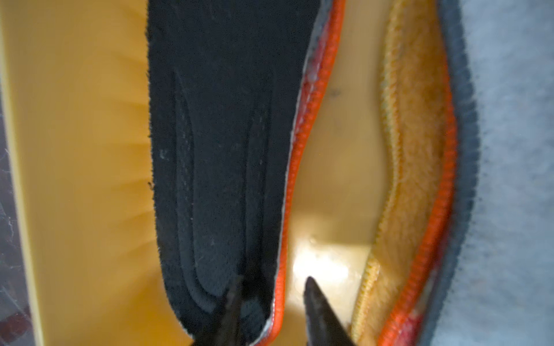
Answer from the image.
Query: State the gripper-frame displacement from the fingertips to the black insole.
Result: Left 0.018 m, up 0.095 m, forward 0.027 m.
